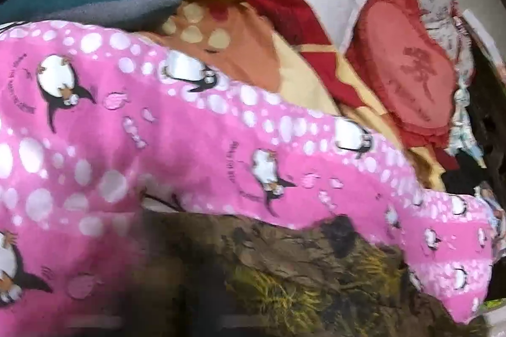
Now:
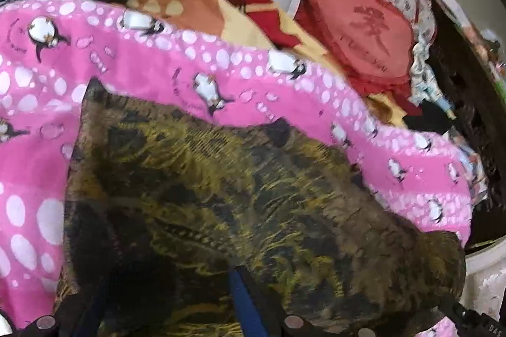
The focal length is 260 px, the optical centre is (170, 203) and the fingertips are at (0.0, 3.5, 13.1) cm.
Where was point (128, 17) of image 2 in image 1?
[173, 62]
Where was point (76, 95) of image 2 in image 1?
[106, 187]
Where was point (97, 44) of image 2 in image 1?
[133, 104]
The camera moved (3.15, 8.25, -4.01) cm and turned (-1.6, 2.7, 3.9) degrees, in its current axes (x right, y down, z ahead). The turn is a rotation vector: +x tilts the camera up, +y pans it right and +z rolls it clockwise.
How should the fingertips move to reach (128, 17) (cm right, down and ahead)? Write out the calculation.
In image 1: (173, 62)
Lens distortion: too large to triangulate
Depth ≈ 23.2 cm
Right of the camera ≈ -4.6 cm
Down from the camera ≈ -20.6 cm
From the fingertips = (right, down, depth) - fingertips = (-4.6, -20.6, 23.2) - (0.0, 3.5, 13.1) = (-4.6, -24.1, 10.1) cm
Is that point where the fingertips would close? no
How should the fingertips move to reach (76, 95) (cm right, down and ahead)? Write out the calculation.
In image 1: (106, 187)
Lens distortion: too large to triangulate
Depth ≈ 20.2 cm
Right of the camera ≈ -8.2 cm
Down from the camera ≈ -9.4 cm
From the fingertips = (right, down, depth) - fingertips = (-8.2, -9.4, 20.2) - (0.0, 3.5, 13.1) = (-8.2, -12.9, 7.1) cm
Is that point where the fingertips would close? no
